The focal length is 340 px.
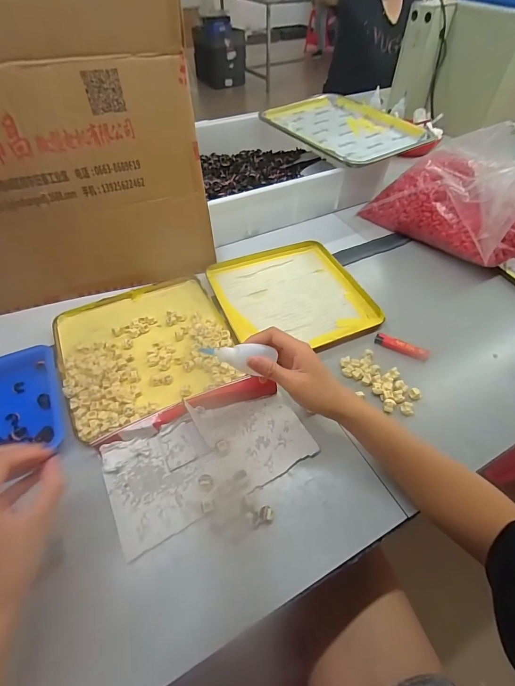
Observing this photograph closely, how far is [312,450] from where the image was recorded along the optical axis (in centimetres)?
41.3

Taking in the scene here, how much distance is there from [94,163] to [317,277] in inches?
15.33

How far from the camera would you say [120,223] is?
21.20 inches

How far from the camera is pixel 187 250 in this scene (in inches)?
23.32

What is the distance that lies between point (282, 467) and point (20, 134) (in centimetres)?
52.7

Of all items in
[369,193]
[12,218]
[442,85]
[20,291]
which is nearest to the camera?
[12,218]

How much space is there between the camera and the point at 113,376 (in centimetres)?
46.4

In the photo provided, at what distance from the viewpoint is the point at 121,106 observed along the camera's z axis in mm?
448

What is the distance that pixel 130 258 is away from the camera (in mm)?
578

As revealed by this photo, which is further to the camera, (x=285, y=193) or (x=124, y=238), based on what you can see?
(x=285, y=193)

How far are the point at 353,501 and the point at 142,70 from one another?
58.9cm

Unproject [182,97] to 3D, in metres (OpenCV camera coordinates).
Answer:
(-0.105, -0.343, 0.472)

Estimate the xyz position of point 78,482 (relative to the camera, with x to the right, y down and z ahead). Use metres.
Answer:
(-0.201, 0.157, 0.380)

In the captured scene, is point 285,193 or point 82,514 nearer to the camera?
point 82,514

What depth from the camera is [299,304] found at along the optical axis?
0.577m

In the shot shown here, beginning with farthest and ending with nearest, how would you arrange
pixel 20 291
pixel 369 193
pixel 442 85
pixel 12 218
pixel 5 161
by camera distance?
pixel 442 85
pixel 369 193
pixel 20 291
pixel 12 218
pixel 5 161

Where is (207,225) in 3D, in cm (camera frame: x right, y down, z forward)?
(-8.6, -20.4, 58.7)

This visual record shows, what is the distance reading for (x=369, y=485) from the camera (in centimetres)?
39.5

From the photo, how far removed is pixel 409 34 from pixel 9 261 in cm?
114.8

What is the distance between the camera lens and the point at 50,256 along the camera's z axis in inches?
20.91

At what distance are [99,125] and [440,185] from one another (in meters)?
0.564

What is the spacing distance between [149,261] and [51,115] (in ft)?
0.758

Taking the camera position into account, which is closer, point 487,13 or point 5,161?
point 5,161
